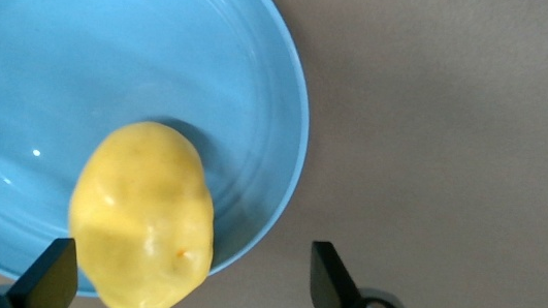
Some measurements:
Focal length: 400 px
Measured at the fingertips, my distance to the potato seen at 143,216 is 0.03 m.
